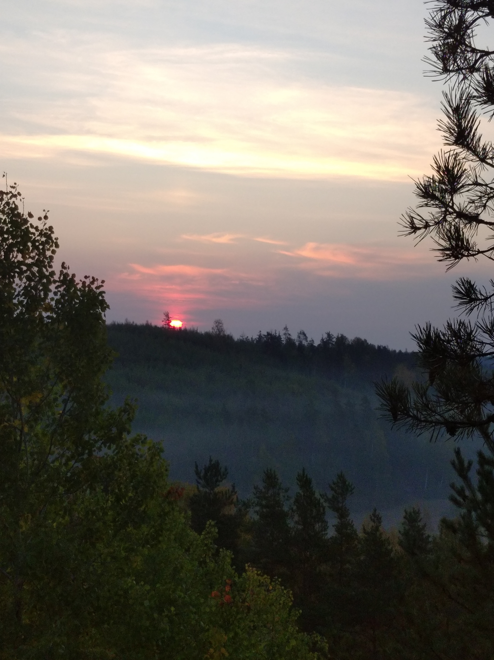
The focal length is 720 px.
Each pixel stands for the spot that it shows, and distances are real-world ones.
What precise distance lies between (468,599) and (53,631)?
1059 centimetres

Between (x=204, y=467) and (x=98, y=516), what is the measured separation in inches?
1338

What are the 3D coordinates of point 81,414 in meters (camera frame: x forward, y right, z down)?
(12.65, -2.90, 1.49)

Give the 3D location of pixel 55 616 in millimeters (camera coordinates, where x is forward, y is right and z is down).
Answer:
(11555, -3076, 4601)

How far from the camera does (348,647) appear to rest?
39.5 metres

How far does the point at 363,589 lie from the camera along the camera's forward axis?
39.0m

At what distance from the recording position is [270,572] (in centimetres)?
4438

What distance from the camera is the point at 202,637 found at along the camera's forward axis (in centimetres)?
1540

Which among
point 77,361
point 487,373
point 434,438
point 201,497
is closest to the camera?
point 487,373

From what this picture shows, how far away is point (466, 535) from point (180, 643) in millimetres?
6790

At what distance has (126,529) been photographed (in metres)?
13.5

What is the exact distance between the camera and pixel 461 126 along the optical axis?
8.98m

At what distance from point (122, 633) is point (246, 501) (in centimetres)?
4232

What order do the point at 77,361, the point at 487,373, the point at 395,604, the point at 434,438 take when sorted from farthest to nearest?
the point at 395,604 > the point at 77,361 > the point at 434,438 > the point at 487,373

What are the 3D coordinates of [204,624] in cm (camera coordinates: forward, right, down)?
(1597, -95, 655)

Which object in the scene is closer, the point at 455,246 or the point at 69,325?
the point at 455,246

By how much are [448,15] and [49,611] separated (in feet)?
35.1

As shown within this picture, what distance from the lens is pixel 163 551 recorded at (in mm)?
16500

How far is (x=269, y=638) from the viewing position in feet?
76.7

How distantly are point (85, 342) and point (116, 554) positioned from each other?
389 centimetres

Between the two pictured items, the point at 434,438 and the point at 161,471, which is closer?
the point at 434,438

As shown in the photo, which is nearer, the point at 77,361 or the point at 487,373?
the point at 487,373

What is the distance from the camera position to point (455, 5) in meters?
9.16
